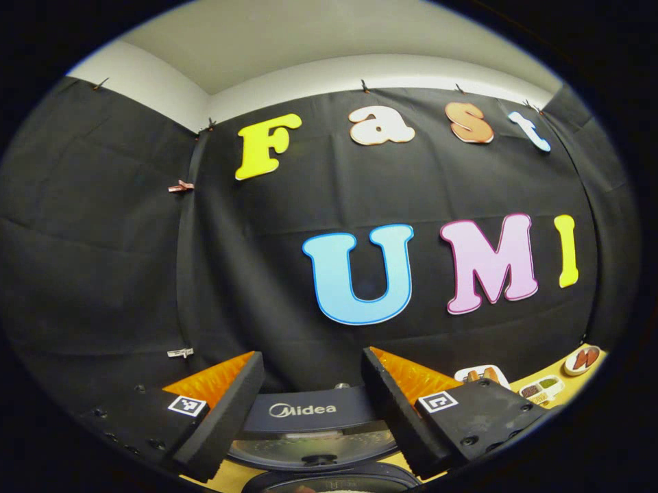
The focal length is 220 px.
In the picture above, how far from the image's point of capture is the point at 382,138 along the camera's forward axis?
0.706m

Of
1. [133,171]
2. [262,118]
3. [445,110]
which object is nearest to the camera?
[133,171]

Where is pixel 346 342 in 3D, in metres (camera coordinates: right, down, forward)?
(0.058, 0.330, 0.605)

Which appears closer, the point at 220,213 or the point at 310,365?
the point at 310,365

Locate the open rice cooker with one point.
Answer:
(313, 428)

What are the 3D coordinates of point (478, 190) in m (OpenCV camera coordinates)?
(0.526, -0.223, 0.609)

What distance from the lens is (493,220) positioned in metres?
0.581

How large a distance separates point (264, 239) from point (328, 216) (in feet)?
0.773

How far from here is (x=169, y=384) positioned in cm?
46.7

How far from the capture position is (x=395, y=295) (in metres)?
0.609

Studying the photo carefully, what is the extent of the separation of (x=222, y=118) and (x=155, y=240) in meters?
0.860

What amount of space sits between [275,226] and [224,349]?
54.9cm

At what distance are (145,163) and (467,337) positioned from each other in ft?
4.432

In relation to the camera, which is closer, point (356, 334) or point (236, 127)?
point (356, 334)

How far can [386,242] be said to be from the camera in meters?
0.644

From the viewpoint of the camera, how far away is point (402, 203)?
656 millimetres

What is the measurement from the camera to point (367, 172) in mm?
698

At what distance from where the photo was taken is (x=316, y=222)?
27.46 inches
